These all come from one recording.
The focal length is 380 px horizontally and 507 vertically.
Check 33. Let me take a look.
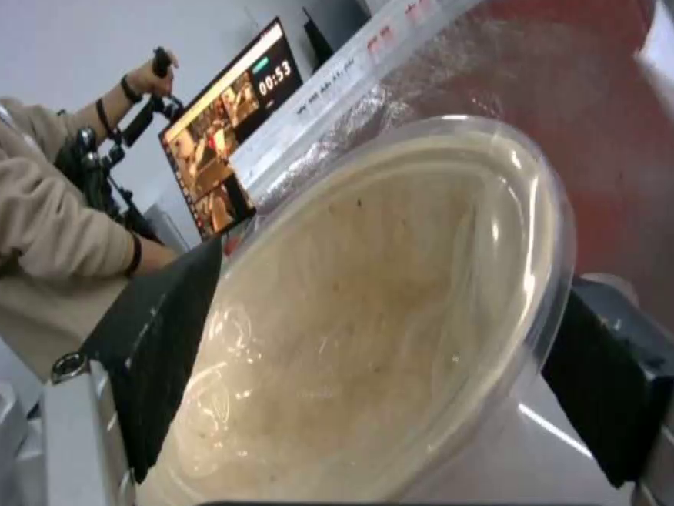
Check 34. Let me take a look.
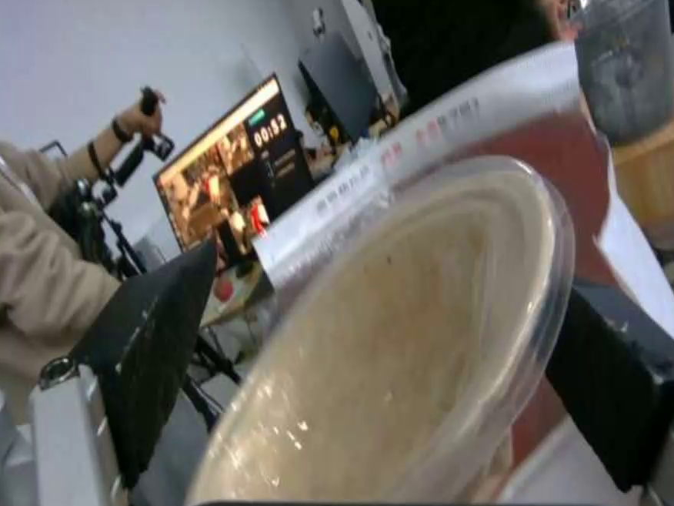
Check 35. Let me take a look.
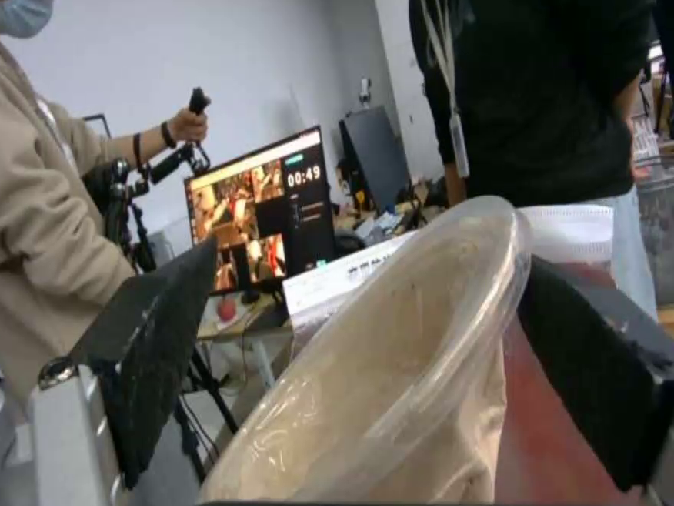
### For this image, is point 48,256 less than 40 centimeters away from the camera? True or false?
False.

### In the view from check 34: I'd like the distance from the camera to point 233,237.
132.4 centimeters.

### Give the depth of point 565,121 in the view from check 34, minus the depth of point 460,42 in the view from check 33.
-4.3 centimeters.

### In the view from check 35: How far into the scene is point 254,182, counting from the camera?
129.0 centimeters.

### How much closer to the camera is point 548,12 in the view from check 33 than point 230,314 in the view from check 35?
126.9 centimeters.

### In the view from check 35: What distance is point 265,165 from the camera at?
126.6 centimeters.

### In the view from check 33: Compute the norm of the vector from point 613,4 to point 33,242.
87.3 centimeters.

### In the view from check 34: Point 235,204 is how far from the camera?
128.7 centimeters.

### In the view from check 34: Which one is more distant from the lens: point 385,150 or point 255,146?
Point 255,146.

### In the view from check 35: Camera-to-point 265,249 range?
130.2 centimeters.

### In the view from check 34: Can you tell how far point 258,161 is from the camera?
121.4 centimeters.

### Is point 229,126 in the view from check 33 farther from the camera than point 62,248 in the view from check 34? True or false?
True.

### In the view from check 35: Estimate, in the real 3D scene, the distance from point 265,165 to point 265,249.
21.3 centimeters.

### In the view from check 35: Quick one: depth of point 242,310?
153.1 centimeters.

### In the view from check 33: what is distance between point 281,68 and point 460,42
94.5 centimeters.

